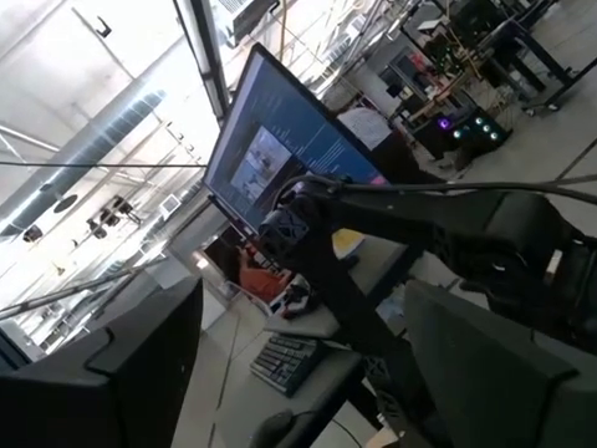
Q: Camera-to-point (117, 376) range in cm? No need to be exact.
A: 6
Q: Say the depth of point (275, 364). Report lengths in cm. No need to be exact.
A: 115
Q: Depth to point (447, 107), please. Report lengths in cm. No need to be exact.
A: 528
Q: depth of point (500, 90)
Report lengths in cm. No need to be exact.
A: 516
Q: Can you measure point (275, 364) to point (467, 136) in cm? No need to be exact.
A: 471
